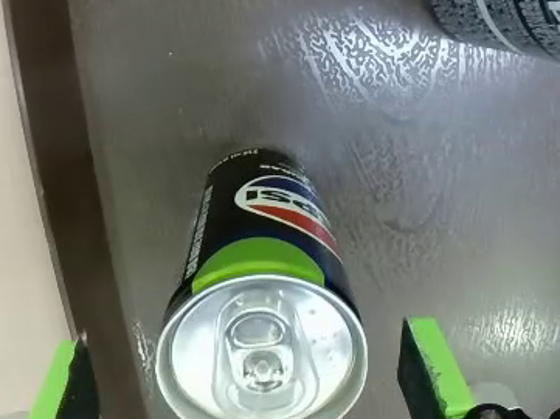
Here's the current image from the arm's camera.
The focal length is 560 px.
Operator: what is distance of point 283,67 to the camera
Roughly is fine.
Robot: 0.22 m
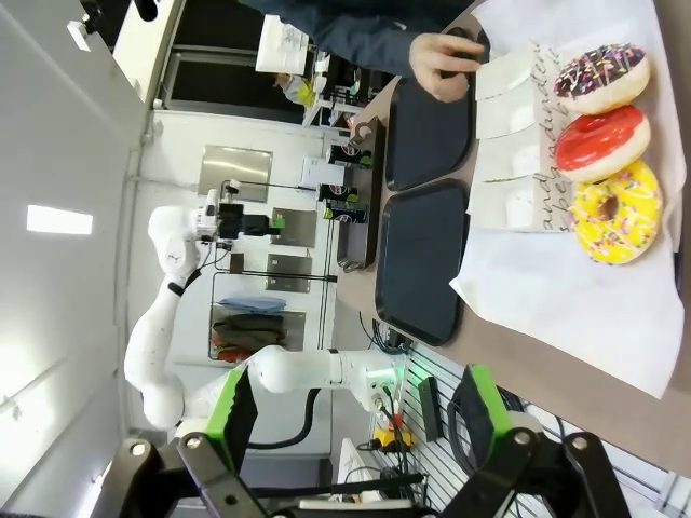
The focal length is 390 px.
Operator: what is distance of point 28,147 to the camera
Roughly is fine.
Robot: 1.84 m
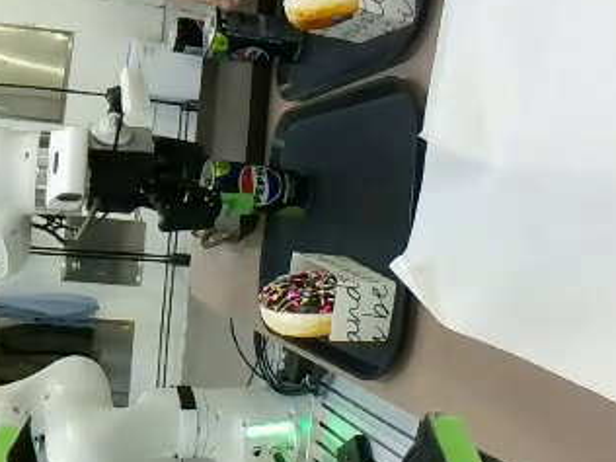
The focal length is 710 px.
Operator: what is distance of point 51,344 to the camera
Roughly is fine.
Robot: 3.91 m
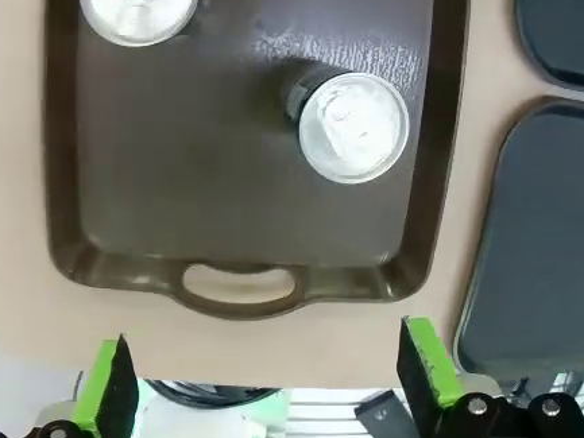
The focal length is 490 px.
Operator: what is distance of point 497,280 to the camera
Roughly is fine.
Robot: 0.41 m
